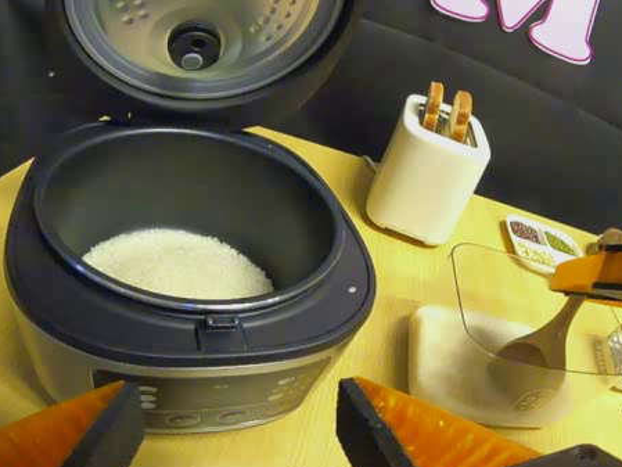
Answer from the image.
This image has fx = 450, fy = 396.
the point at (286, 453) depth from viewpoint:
29.1 centimetres
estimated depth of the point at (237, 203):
37.8 centimetres
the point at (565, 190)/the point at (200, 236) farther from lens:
the point at (565, 190)
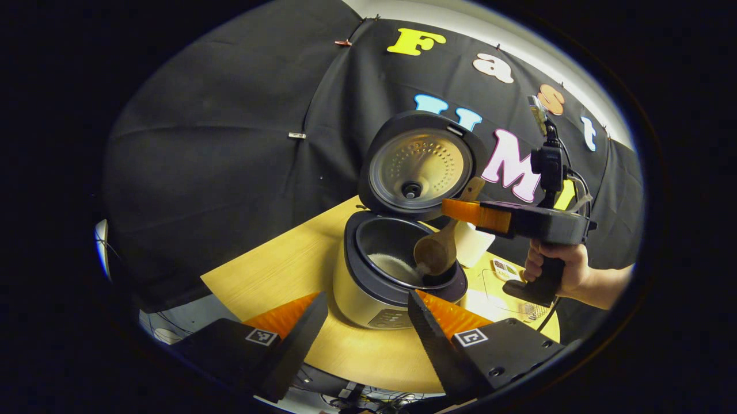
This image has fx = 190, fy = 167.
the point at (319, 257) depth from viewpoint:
42.4 centimetres
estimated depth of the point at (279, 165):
80.1 centimetres
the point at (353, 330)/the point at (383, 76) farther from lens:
the point at (383, 76)
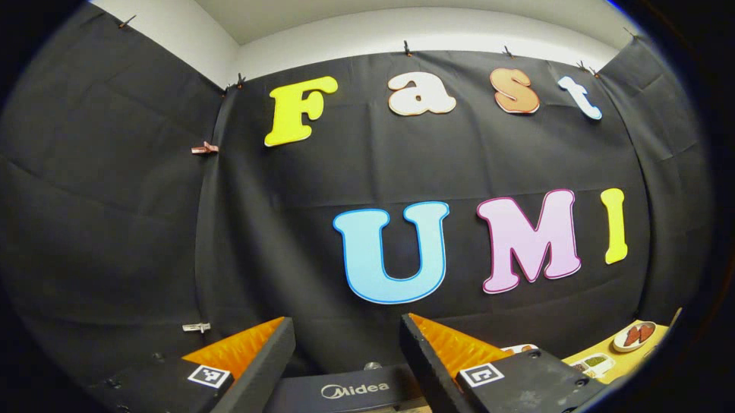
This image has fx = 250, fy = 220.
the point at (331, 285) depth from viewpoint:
64.3 centimetres
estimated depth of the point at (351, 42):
94.7 centimetres
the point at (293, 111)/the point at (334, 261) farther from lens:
the point at (293, 111)
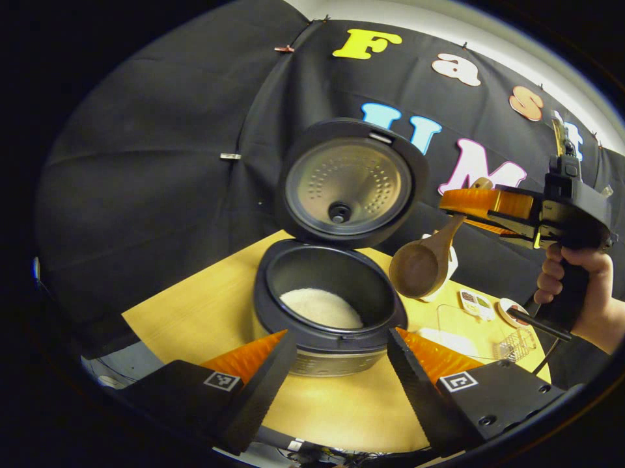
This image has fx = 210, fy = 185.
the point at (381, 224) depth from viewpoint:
37.0 centimetres
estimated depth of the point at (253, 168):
89.8 centimetres
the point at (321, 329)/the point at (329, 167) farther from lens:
the point at (329, 167)
